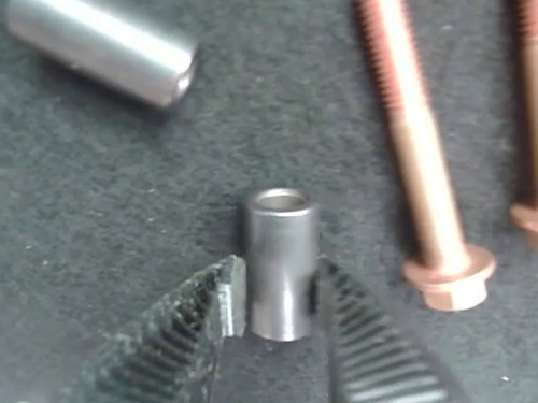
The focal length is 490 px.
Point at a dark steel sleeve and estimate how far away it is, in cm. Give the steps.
Location: (281, 261)
Opposite edges: (282, 188), (282, 341)
Size in the image = 341 - 188 = 153 px
Real size ≈ 4.0 cm
Distance = focal length · real size / size in the image = 490 · 4.0 / 153 = 12.8 cm
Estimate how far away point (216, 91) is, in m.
0.129
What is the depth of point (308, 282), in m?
0.124
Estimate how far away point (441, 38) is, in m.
0.122
